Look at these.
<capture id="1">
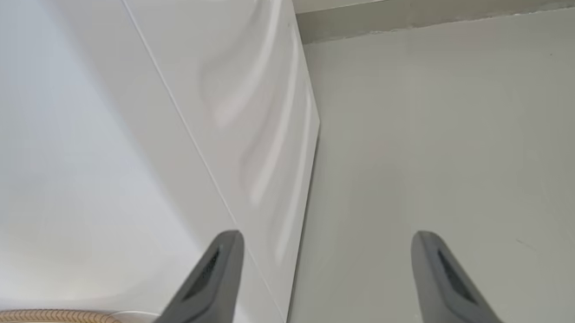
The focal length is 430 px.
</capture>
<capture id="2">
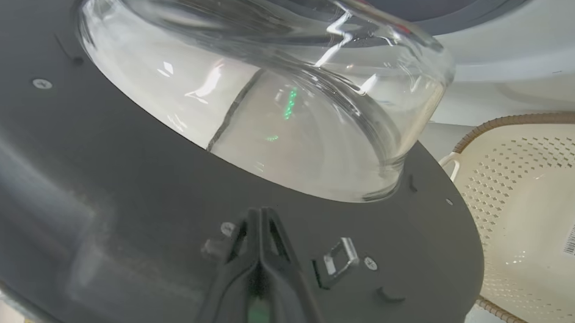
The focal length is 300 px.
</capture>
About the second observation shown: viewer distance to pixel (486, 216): 51.8 centimeters.
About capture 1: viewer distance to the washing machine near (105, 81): 23.7 centimeters.
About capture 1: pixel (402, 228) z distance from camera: 58.1 centimeters.
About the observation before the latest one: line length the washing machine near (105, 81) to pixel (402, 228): 45.0 centimeters.
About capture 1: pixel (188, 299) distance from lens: 8.5 centimeters.
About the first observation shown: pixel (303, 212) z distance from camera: 62.9 centimeters.
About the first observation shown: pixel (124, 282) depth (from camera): 36.9 centimeters.
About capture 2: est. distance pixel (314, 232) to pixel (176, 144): 7.4 centimeters.
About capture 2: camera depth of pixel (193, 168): 12.6 centimeters.
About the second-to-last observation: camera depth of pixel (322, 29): 108.0 centimeters.
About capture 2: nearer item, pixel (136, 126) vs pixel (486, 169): Pixel (136, 126).
